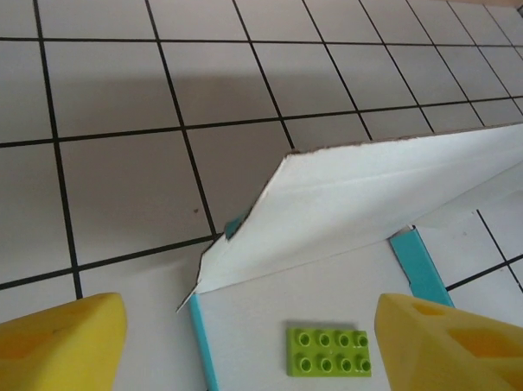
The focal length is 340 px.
Q1. For a robot that picked up the paper box at column 417, row 181, which way would it carry it to reach the green brick at column 318, row 352, left or right in the frame?
[A] right
[B] left
A1. [B] left

Q2. Is the paper box at column 417, row 181 a place that the green brick at column 318, row 352 reaches by moving closer to the camera or farther from the camera?
[A] farther
[B] closer
A2. [B] closer

Q3. With respect to the paper box at column 417, row 181, does the green brick at column 318, row 352 appear down or up in the frame?
[A] down
[B] up
A3. [A] down

